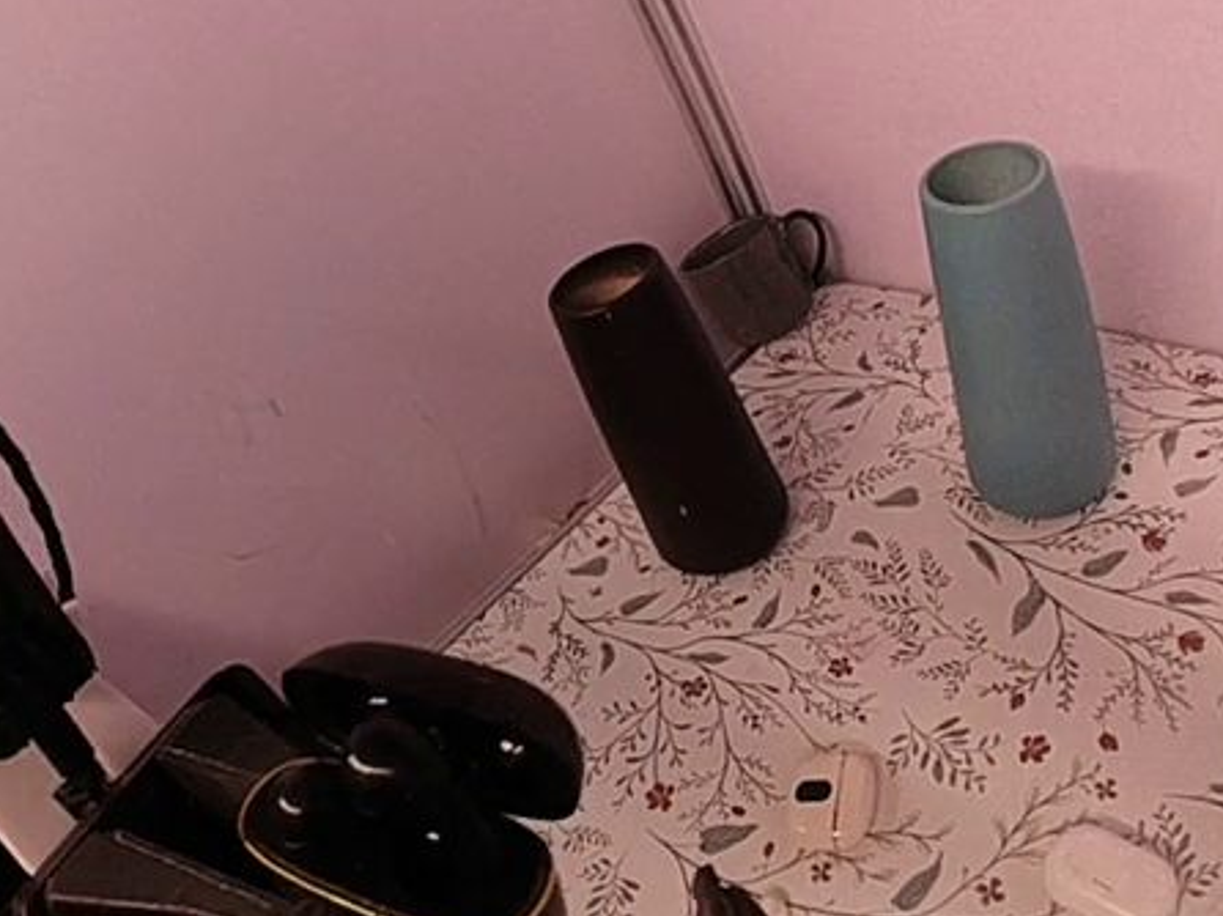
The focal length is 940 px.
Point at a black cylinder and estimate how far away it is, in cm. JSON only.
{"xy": [678, 431], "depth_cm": 54.6}
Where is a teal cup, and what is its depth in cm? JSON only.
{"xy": [1013, 297], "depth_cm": 41.6}
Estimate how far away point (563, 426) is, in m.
0.786
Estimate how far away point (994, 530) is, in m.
0.518
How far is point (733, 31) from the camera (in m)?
0.688
